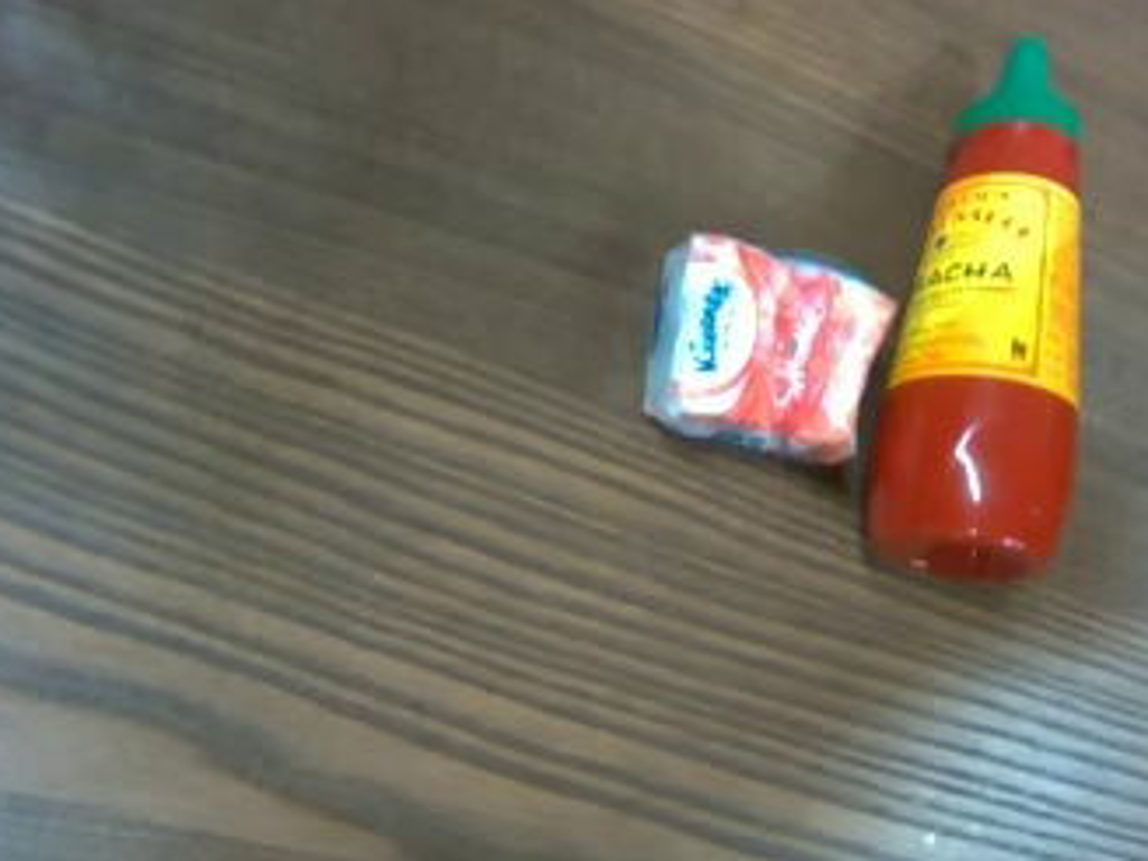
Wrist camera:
Which horizontal direction in the frame leads the bottle to the package?
=> Left
Is the width of the package smaller than 40 millimetres? True or false?
=> False
Is the width of the bottle greater than 20 millimetres? True or false?
=> True
